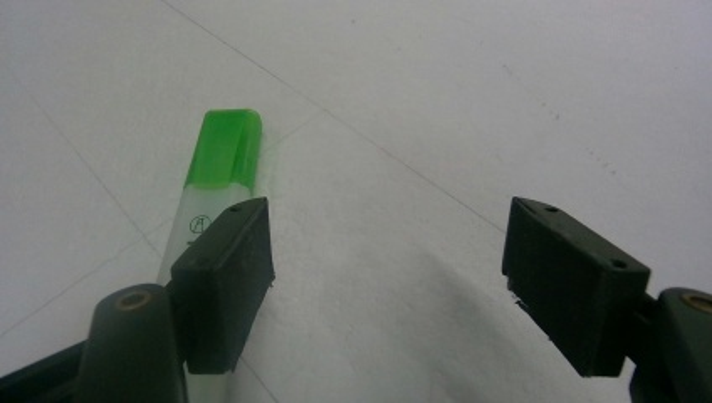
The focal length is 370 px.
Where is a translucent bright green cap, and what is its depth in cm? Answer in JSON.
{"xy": [224, 165], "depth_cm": 13.7}
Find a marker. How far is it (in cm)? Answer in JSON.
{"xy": [219, 187], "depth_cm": 13.2}
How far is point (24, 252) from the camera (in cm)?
13.3
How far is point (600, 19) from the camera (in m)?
0.216
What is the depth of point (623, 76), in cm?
18.8
